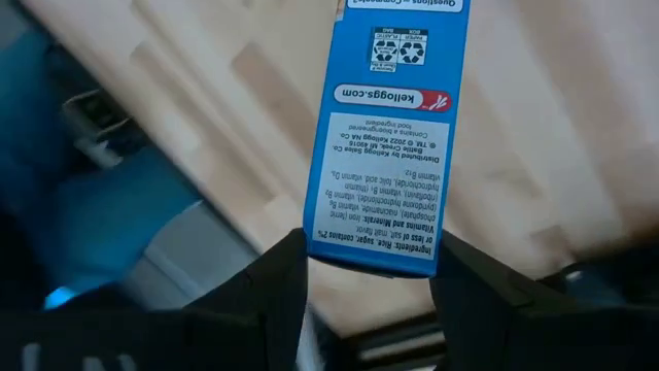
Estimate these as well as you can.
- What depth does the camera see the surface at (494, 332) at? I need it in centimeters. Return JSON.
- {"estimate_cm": 6.4}
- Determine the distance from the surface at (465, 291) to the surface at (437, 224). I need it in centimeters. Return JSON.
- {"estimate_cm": 2.3}
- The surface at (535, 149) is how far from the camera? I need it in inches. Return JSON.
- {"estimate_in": 11.5}
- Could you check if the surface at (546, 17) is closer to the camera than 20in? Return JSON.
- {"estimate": true}
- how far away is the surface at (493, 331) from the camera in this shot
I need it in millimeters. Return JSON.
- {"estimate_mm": 65}
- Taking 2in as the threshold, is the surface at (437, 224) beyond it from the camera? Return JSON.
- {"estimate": true}
